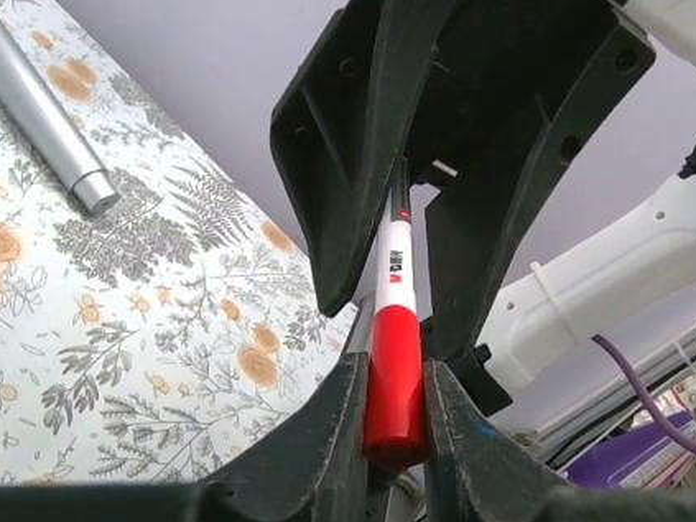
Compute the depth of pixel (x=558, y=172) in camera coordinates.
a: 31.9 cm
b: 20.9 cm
b
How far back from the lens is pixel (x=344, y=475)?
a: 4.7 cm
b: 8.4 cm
b
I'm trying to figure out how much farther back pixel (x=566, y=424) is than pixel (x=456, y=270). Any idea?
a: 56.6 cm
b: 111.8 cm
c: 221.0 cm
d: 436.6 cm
a
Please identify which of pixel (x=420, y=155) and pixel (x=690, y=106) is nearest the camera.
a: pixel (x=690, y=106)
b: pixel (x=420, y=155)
b
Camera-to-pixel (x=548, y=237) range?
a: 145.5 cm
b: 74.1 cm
b
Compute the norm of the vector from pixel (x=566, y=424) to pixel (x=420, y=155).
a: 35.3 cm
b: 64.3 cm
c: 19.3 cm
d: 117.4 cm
b
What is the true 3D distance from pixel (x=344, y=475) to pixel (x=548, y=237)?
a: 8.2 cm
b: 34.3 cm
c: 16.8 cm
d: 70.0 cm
d
